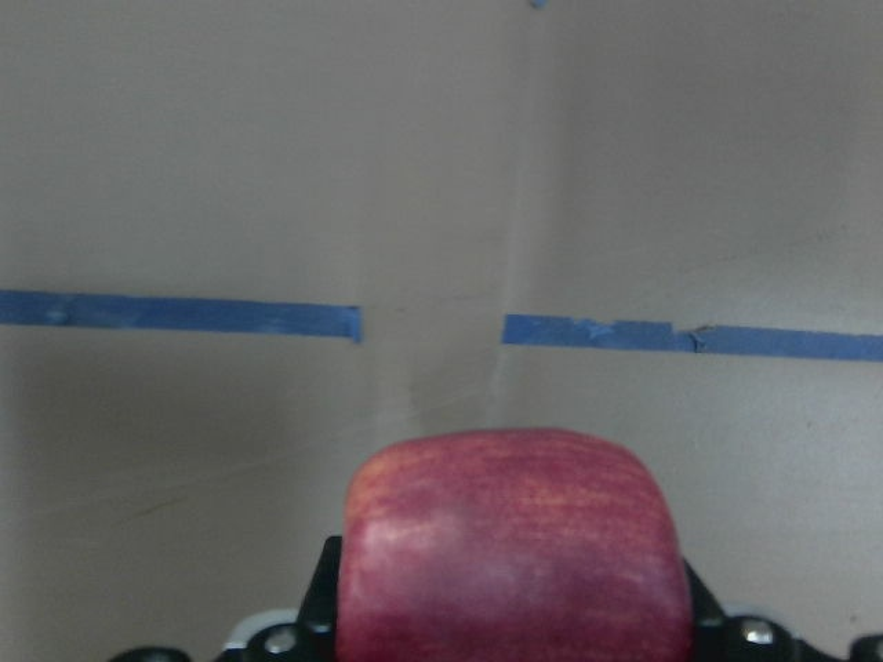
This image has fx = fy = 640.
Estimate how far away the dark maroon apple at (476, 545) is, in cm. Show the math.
Real span ≈ 7.6 cm
Edges: (344, 545), (676, 545)
Apparent span = 676 − 344 = 332 px
Depth = focal length × real span ÷ apparent span = 640 × 7.6 ÷ 332 = 14.7 cm
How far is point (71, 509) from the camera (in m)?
0.20
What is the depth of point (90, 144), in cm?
18.1
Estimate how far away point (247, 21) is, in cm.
18.2
